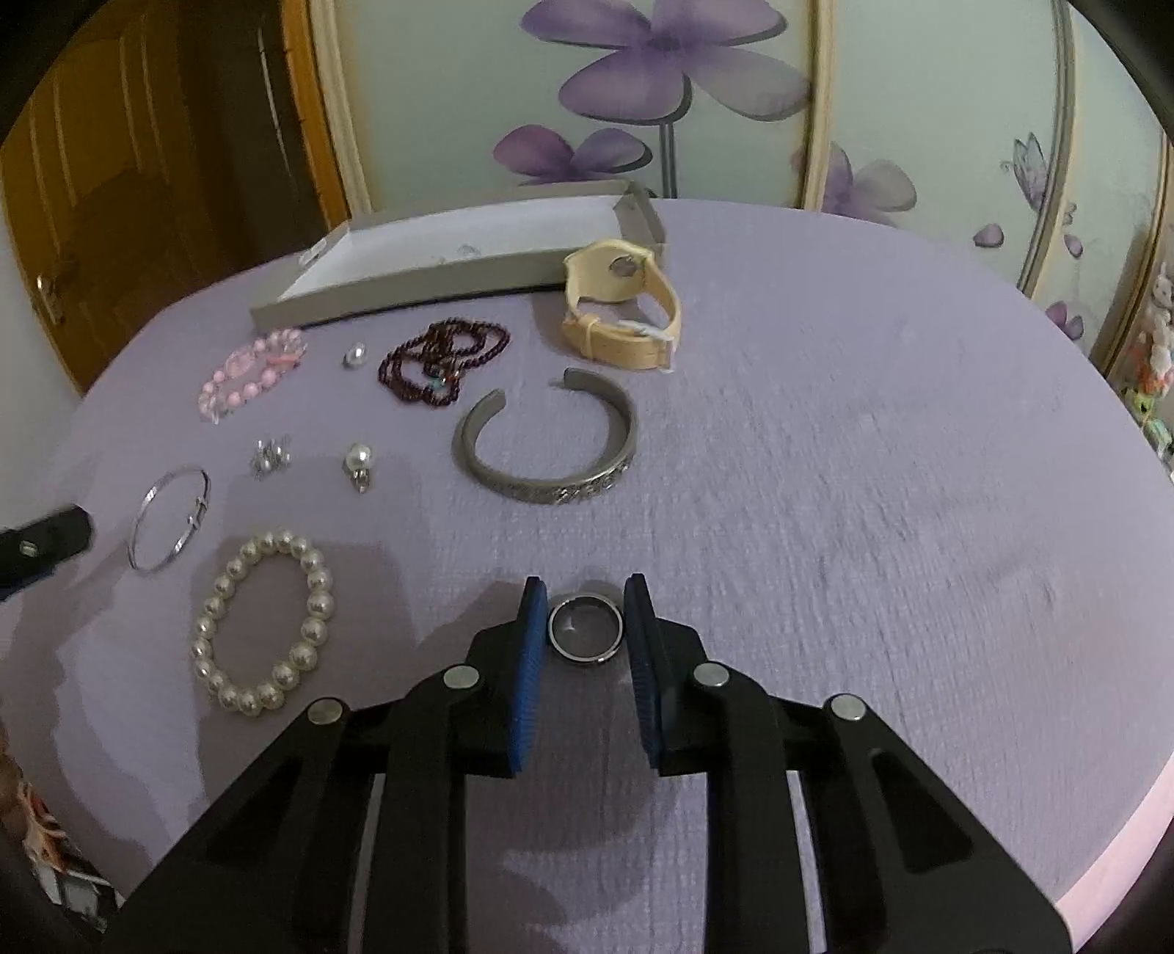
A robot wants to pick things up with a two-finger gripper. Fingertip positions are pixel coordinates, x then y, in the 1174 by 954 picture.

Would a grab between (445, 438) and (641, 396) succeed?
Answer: Yes

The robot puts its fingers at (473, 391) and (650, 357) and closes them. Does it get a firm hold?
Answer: No

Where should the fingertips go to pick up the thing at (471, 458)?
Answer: [[436, 454], [664, 420]]

